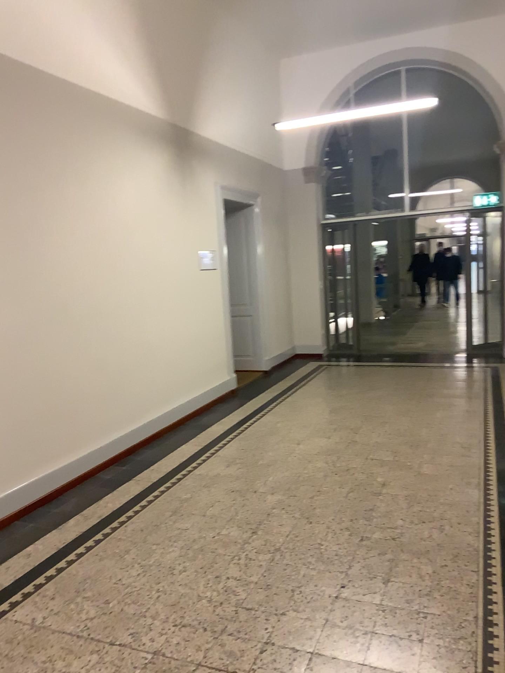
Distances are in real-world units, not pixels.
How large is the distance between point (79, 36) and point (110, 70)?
16.1 inches

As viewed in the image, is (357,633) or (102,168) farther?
(102,168)

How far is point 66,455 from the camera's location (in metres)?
4.05

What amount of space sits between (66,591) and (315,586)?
1.21 m

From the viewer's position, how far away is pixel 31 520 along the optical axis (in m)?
3.49

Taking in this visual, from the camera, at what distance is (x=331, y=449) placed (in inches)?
177

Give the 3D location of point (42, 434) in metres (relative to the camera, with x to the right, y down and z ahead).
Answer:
(-1.45, 0.72, 3.85)

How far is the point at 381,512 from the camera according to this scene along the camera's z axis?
336cm

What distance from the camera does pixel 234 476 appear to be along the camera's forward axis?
407cm

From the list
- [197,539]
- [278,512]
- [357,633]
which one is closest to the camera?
[357,633]

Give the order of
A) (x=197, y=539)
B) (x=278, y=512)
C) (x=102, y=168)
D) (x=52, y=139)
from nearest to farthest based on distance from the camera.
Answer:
(x=197, y=539)
(x=278, y=512)
(x=52, y=139)
(x=102, y=168)

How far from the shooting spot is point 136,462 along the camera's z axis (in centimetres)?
447

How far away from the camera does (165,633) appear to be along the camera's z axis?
93.1 inches

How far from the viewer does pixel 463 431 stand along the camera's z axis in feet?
15.3

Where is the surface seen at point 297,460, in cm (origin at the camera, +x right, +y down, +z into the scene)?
(35, 101, 432)

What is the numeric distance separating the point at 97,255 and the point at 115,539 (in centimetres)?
222

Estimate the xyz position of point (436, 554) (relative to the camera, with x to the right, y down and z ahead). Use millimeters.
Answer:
(945, 1151, 2846)

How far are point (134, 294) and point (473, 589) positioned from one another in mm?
3439

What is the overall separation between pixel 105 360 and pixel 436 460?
105 inches

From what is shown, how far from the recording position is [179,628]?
2395 mm

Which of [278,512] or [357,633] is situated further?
[278,512]

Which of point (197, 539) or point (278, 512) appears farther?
point (278, 512)

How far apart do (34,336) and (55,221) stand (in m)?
0.85
